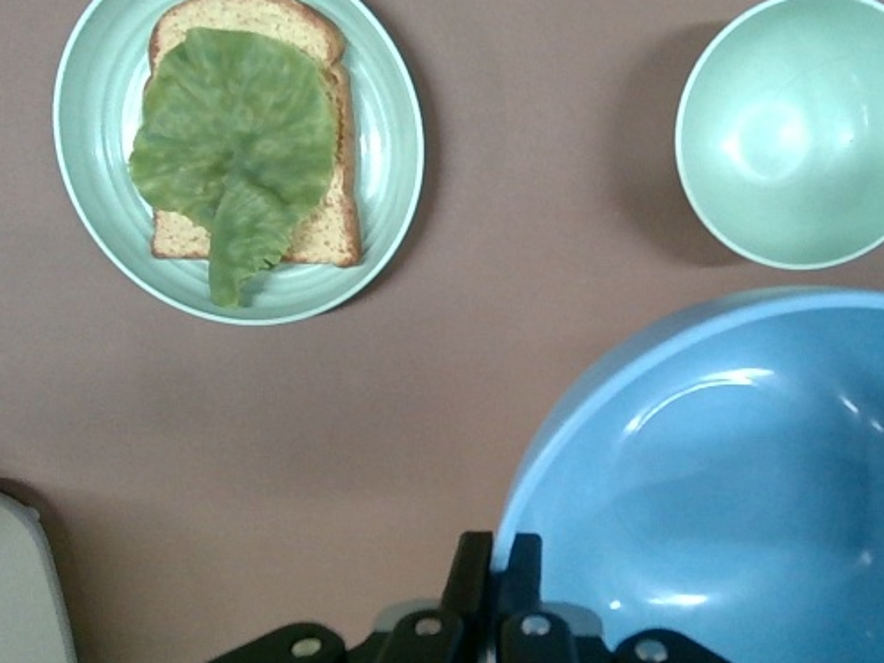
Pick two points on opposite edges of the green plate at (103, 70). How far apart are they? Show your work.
Physical size ≈ 20.1 cm
Edge pixels: (54, 133), (423, 133)
Size in pixels = 423 − 54 = 369 px
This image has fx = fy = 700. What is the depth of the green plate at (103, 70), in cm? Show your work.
Depth = focal length × physical size ÷ size in pixels = 700 × 20.1 ÷ 369 = 38.1 cm
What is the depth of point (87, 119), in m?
0.38
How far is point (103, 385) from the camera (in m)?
0.43
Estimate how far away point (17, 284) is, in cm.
41.6
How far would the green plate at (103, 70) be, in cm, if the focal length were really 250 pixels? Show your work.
Depth = focal length × physical size ÷ size in pixels = 250 × 20.1 ÷ 369 = 13.6 cm
